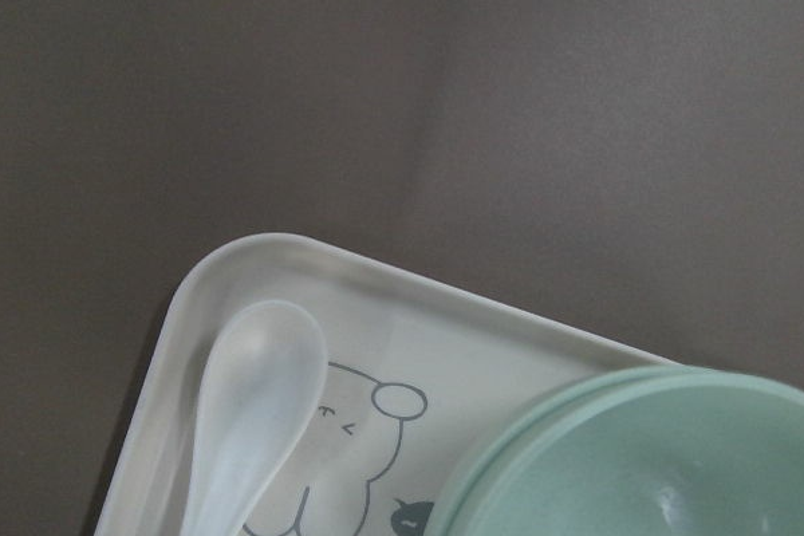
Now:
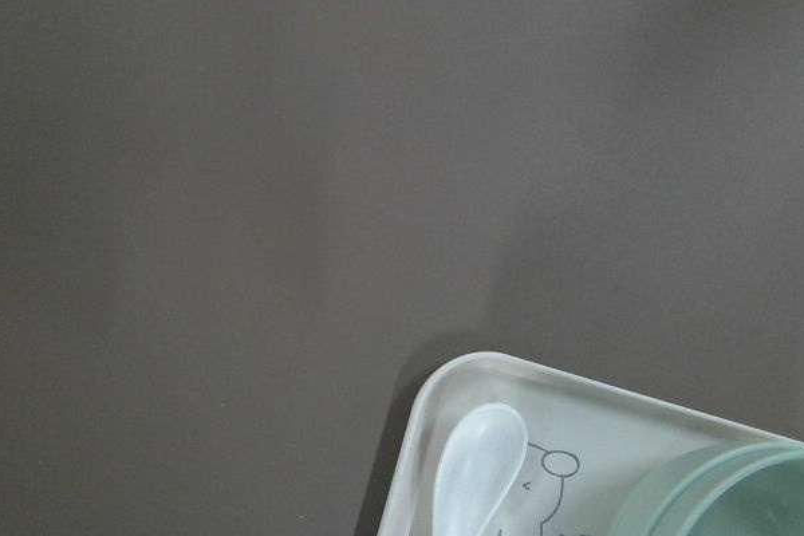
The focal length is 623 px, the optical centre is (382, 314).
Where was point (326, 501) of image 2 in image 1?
[56, 433]
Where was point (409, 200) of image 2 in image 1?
[193, 25]
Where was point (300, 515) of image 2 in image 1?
[19, 449]
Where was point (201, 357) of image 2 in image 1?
out of view
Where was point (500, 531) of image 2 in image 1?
[307, 489]
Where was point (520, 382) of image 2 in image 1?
[344, 284]
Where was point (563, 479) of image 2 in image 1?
[403, 422]
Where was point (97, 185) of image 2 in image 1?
out of view
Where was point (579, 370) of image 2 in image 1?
[433, 274]
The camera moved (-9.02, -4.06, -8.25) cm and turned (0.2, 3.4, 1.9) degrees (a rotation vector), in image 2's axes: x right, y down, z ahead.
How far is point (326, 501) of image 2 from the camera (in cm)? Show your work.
In image 1: (56, 433)
Lens distortion: small
Corrected for the turn = (56, 433) rotated by (-0.2, -3.4, -1.9) degrees = (11, 451)
Disparity in x = 11 - 326 = -315 px
Pixels from centre = 11 - 382 = -371 px
Depth = (focal length * move right - pixels from centre * move ahead) / disparity = (623 * (-9.02) - (-371) * (-8.25)) / (-315) = (-5619.46 - 3060.75) / (-315) = -8680.21 / (-315) = 27.6 cm
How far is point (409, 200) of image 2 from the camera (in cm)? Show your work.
In image 1: (193, 25)
Lens distortion: small
Corrected for the turn = (193, 25) rotated by (-0.2, -3.4, -1.9) degrees = (142, 29)
Disparity in x = 142 - 409 = -267 px
Pixels from centre = 142 - 382 = -240 px
Depth = (focal length * move right - pixels from centre * move ahead) / disparity = (623 * (-9.02) - (-240) * (-8.25)) / (-267) = (-5619.46 - 1980) / (-267) = -7599.46 / (-267) = 28.5 cm
